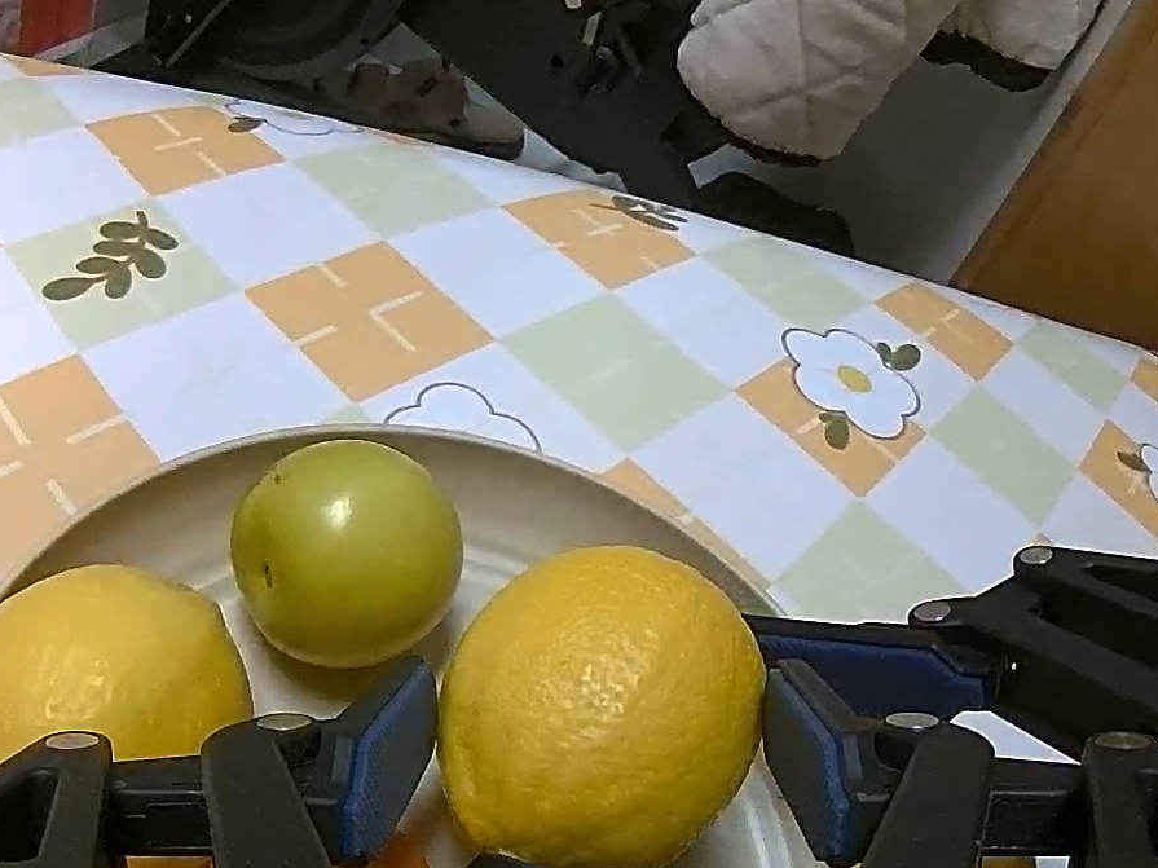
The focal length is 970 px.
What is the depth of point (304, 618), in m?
0.176
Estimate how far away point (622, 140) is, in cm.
98.8
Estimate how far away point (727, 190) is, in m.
1.197
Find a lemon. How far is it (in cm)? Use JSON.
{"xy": [124, 652], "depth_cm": 13.4}
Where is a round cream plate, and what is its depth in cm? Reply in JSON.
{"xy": [527, 506], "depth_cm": 22.4}
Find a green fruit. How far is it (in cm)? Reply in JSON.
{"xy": [347, 547], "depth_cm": 17.6}
